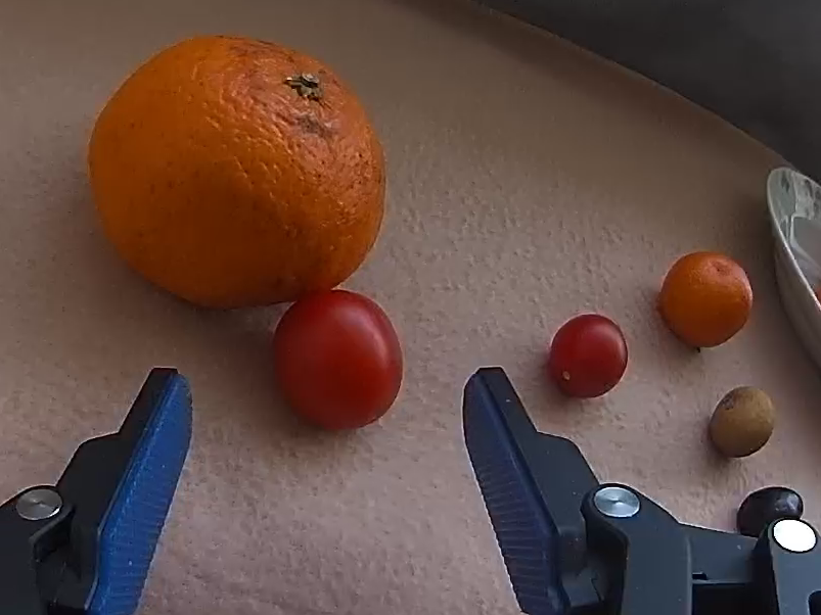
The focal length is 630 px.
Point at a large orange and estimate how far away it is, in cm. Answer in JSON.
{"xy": [236, 170], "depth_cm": 12.5}
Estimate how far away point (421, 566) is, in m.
0.126
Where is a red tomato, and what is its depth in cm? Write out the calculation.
Pixel: (336, 359)
Endpoints: (321, 292), (355, 429)
Apparent size = √((355 - 321)² + (429 - 292)²) = 141 px
True size ≈ 3.3 cm
Depth = focal length · true size / apparent size = 630 · 3.3 / 141 = 14.7 cm
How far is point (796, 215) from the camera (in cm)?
29.6
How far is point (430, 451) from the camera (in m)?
0.149
